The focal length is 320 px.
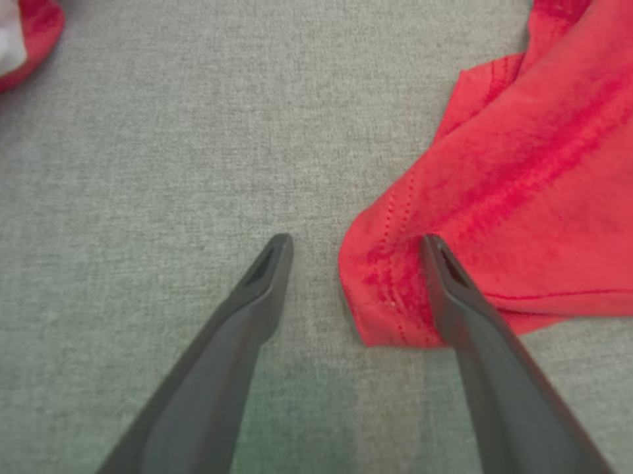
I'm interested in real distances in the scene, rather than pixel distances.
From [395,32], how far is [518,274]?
0.348ft

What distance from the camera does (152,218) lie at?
0.338 feet

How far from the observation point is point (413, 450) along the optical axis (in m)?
0.08

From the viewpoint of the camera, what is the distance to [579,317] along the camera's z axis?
0.09m

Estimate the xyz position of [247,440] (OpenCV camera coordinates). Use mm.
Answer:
(-17, 52, 84)

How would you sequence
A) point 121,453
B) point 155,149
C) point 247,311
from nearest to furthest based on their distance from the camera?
point 121,453 < point 247,311 < point 155,149

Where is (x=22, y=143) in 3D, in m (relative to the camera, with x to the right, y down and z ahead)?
(-0.100, -0.032, 0.113)

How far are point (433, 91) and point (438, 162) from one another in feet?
0.12

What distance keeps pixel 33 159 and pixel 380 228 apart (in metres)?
0.12

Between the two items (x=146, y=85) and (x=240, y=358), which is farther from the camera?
(x=146, y=85)

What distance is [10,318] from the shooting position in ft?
0.31

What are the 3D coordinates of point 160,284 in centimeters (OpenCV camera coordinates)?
(-4.4, 1.4, 9.7)

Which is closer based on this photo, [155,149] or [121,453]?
[121,453]

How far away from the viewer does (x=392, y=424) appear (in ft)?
0.28

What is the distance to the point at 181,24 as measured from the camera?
132 millimetres

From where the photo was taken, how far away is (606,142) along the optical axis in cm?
10.2

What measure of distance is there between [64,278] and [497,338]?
115 millimetres

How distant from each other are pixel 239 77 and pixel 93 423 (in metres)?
0.12

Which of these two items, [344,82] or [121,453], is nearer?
[121,453]

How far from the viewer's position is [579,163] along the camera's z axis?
10.1 centimetres

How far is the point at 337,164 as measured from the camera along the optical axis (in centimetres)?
10.7

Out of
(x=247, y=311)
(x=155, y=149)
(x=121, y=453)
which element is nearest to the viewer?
(x=121, y=453)

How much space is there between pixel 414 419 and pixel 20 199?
0.14 meters
